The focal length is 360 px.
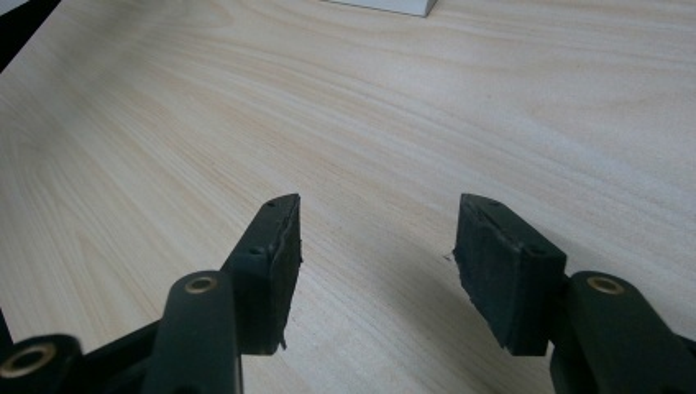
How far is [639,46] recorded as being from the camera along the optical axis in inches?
5.15

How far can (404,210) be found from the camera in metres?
0.14

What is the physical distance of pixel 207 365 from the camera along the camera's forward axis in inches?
1.94

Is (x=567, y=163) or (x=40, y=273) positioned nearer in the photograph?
(x=567, y=163)

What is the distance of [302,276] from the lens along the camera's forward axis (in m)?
0.15

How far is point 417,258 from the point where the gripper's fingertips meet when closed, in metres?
0.03

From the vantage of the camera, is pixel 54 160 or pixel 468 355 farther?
pixel 54 160

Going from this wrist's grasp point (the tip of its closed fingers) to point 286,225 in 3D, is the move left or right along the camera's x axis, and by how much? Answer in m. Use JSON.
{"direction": "left", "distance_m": 0.024}

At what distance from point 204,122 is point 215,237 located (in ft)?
0.26

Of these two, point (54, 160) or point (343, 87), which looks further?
point (54, 160)

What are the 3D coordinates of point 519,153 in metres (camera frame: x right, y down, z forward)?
(0.065, -0.016, 0.134)

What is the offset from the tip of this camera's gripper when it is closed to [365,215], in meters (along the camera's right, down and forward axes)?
(-0.001, 0.002, 0.038)

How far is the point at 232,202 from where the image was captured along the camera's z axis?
0.18 metres

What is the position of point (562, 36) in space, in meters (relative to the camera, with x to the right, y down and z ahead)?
(0.087, -0.065, 0.144)

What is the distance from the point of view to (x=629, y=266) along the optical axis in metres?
0.11

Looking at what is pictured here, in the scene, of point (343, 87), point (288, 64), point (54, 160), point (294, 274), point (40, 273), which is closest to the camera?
point (294, 274)

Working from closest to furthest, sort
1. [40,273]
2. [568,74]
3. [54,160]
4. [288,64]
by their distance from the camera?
[568,74] → [288,64] → [40,273] → [54,160]

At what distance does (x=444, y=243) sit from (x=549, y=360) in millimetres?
48

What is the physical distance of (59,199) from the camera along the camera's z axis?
248 millimetres

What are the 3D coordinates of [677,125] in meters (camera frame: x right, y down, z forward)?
(0.109, -0.023, 0.117)

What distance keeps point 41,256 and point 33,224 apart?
3.5 centimetres

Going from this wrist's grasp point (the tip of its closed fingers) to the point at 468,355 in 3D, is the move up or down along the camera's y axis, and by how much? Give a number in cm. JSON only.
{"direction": "down", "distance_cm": 4.6}

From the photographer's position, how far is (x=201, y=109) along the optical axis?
22.2 centimetres

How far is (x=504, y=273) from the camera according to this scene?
0.07 m

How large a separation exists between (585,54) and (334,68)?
0.11 m

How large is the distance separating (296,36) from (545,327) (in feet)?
0.65

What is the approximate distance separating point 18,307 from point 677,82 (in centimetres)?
34.9
